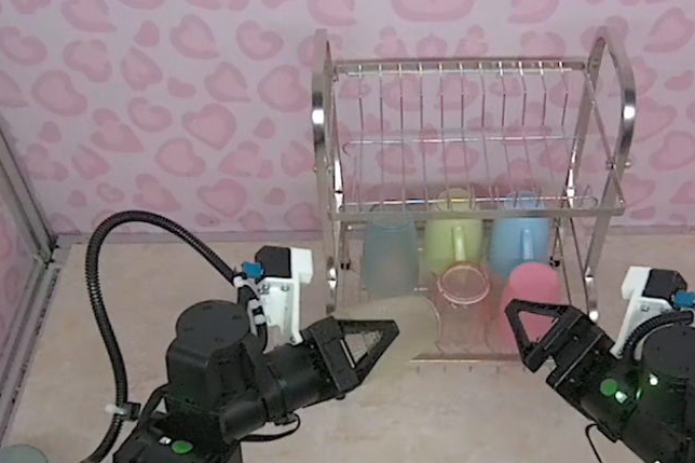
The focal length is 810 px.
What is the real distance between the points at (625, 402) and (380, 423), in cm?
42.2
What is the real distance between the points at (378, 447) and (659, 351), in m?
0.485
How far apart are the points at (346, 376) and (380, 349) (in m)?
0.071
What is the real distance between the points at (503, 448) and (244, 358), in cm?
48.4
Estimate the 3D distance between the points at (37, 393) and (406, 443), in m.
0.493
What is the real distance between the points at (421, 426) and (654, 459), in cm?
42.0
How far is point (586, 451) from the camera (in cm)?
69.8
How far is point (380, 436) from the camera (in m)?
1.015
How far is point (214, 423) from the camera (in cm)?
62.5
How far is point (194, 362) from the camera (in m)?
0.591
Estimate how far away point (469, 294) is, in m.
0.971
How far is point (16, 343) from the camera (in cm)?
116.3
